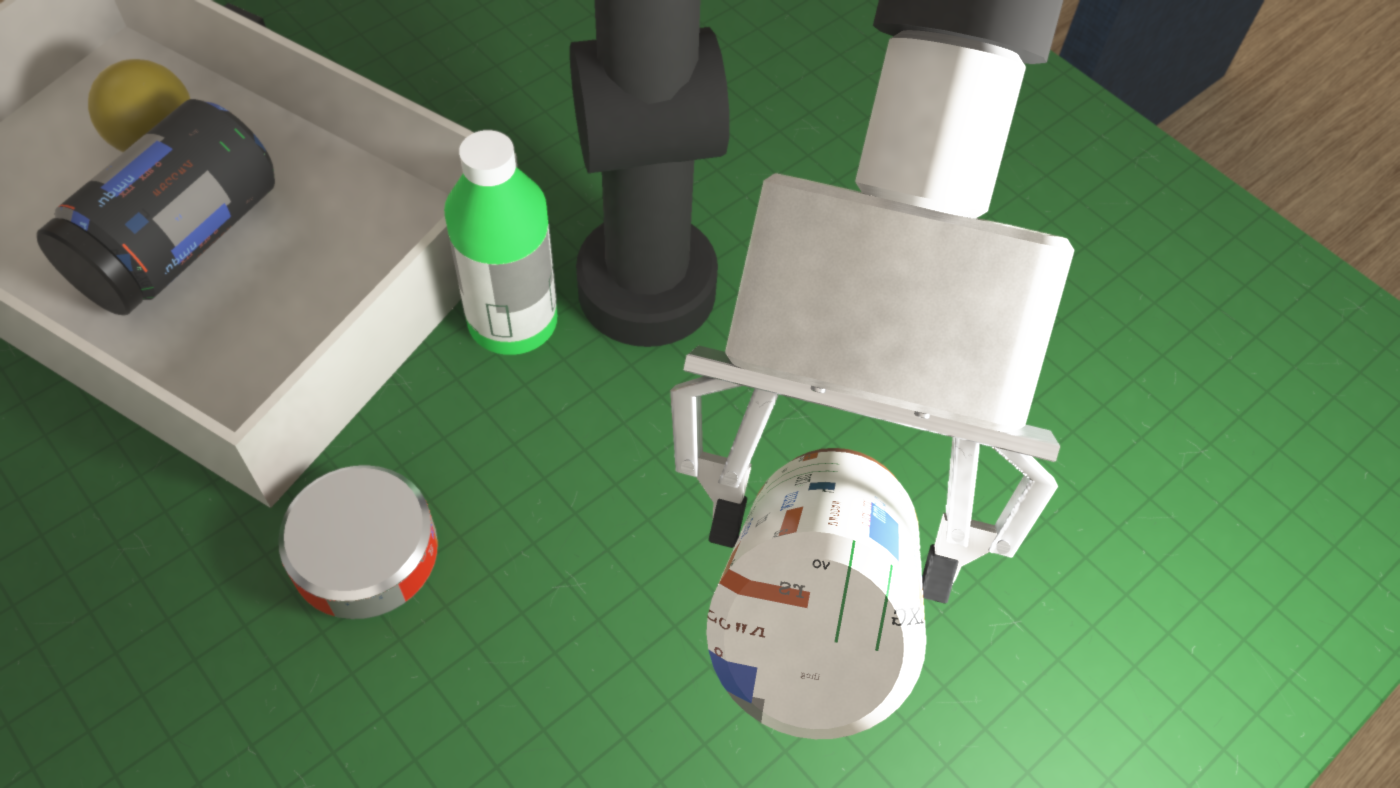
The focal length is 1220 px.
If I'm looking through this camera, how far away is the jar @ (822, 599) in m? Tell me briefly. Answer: That's 0.349 meters.
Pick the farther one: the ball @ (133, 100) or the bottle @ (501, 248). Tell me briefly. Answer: The ball.
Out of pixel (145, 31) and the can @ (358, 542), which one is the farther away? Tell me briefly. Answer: Pixel (145, 31) is further away.
